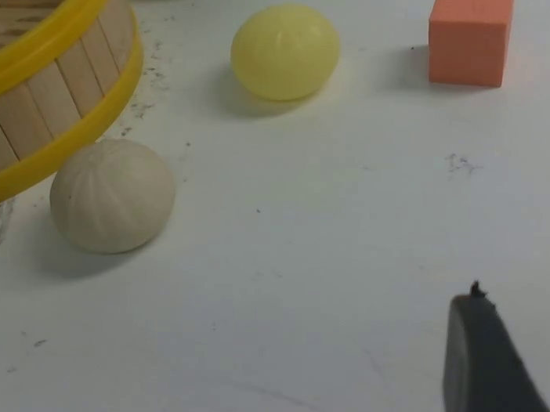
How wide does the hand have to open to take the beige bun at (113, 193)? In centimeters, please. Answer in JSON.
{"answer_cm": 5.3}
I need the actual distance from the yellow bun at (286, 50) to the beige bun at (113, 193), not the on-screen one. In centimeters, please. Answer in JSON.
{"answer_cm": 11.0}
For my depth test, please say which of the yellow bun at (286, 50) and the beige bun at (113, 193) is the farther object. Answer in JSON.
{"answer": "yellow bun"}
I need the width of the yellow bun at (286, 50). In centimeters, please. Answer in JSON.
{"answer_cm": 5.5}
